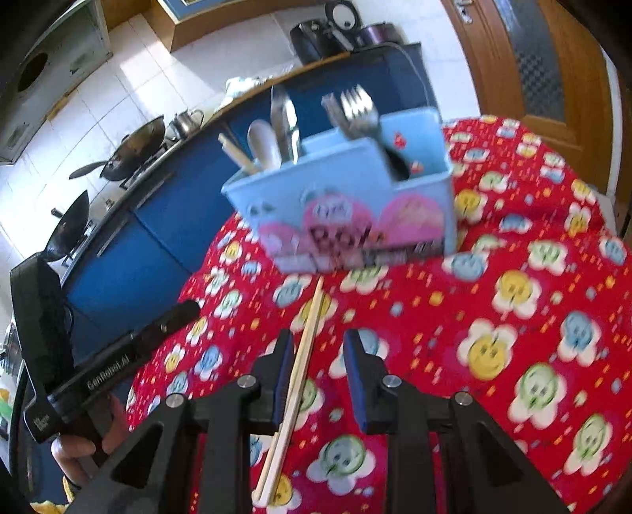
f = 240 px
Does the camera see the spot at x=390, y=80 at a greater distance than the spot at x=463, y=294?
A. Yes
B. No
A
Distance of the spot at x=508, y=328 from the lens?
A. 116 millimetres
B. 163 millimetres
A
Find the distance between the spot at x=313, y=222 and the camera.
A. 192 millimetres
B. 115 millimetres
A
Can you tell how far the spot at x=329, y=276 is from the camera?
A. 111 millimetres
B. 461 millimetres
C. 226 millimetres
C
